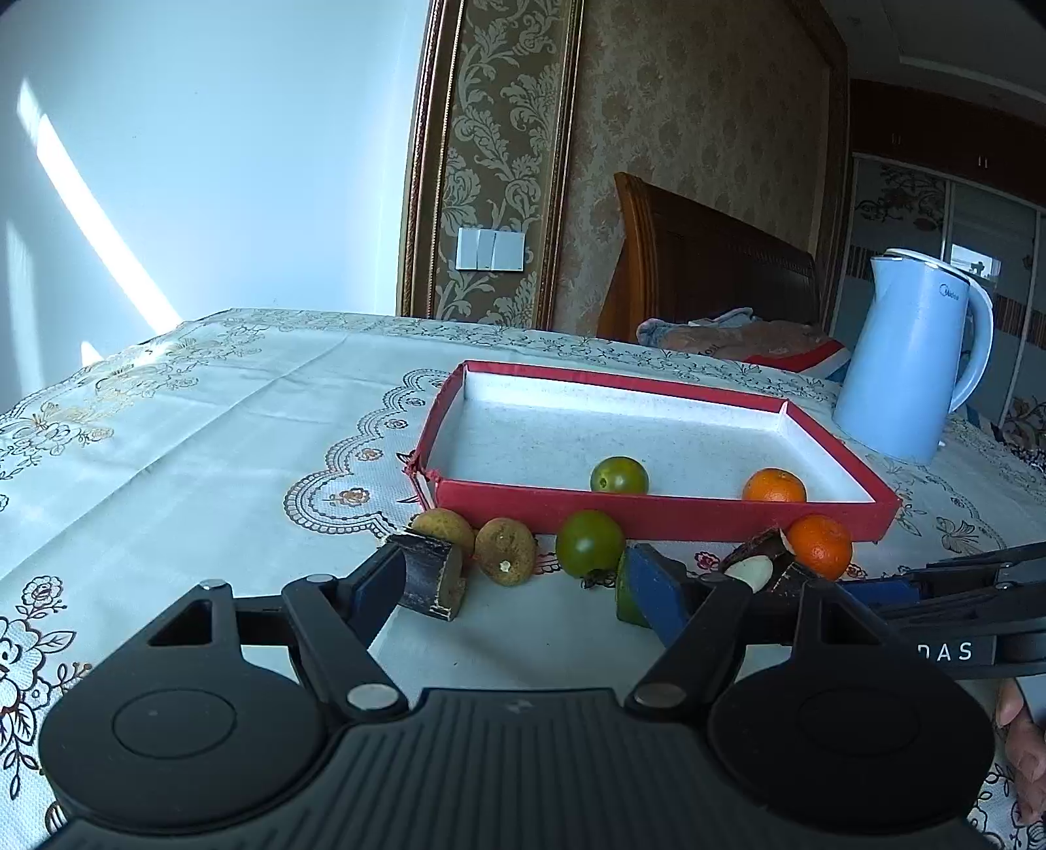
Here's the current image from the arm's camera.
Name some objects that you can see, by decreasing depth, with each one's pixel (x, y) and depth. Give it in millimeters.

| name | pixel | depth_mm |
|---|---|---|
| wooden bed headboard | [682, 259] | 1368 |
| white light switch | [478, 249] | 994 |
| light blue electric kettle | [899, 391] | 419 |
| red and white box | [522, 442] | 360 |
| green tomato | [614, 474] | 275 |
| orange tangerine | [768, 484] | 273 |
| orange tangerine | [820, 543] | 228 |
| green tomato | [588, 541] | 221 |
| brown potato | [446, 525] | 220 |
| brown potato | [505, 550] | 215 |
| black sugarcane piece | [789, 577] | 200 |
| black sugarcane piece | [435, 586] | 184 |

